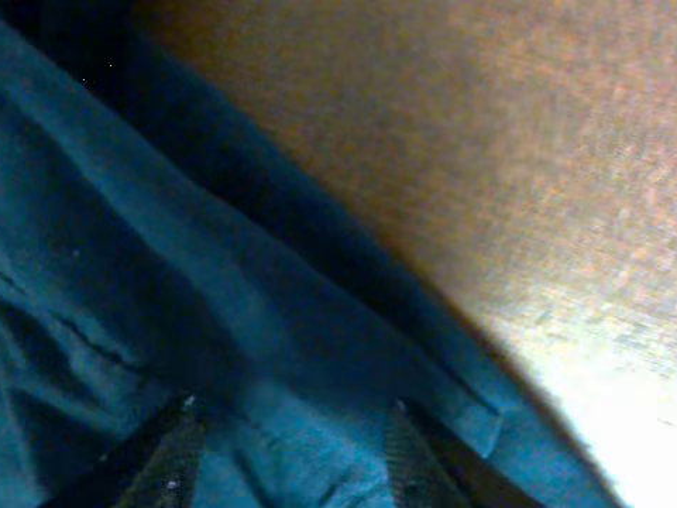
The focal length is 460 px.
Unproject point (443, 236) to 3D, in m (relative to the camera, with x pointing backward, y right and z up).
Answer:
(-0.115, 0.025, 0.004)

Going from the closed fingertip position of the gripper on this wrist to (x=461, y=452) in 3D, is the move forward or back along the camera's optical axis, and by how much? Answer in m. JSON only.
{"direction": "back", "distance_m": 0.024}

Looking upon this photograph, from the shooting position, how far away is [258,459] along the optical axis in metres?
0.103

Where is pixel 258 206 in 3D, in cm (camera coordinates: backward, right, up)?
(-11.4, -2.0, 1.2)

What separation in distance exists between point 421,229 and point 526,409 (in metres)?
0.050

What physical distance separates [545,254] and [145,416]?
3.75 inches

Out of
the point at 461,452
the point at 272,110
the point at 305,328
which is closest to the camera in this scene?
the point at 461,452

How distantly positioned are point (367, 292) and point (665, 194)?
6.7 cm

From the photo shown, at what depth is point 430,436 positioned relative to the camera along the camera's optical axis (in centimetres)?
7.5

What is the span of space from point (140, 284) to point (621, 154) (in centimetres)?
10.6

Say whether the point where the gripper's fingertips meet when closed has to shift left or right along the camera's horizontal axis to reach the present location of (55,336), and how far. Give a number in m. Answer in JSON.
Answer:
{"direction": "left", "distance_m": 0.046}

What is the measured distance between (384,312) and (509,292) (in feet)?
0.100

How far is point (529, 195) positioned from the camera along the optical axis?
110 mm

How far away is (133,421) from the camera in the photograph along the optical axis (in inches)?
3.47

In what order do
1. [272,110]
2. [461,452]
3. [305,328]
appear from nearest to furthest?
[461,452] < [305,328] < [272,110]

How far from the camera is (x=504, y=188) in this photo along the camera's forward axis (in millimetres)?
111

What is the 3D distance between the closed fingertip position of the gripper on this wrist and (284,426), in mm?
6

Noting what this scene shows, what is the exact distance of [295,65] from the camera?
115 mm

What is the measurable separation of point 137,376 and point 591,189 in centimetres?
10.5

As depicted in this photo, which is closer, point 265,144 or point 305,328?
point 305,328

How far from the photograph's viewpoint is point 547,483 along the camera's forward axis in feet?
0.373

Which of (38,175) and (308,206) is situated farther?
(308,206)

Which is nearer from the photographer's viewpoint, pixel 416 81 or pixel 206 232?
pixel 206 232

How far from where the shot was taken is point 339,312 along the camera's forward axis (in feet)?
0.325

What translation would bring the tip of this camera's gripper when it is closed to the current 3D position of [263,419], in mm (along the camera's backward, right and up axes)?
(-4, -7, -2)

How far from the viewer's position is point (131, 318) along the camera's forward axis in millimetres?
86

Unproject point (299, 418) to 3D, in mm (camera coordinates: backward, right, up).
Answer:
(-97, -8, -35)
